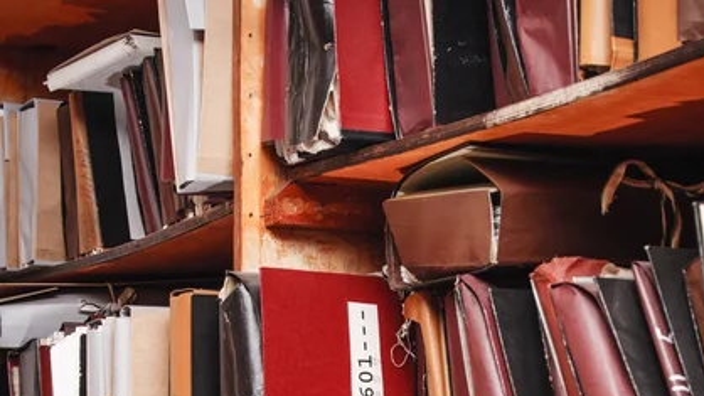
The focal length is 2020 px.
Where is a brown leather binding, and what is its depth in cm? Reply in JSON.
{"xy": [514, 214], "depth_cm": 204.0}
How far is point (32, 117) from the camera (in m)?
3.156
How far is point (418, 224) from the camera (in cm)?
213.0
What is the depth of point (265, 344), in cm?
225.2
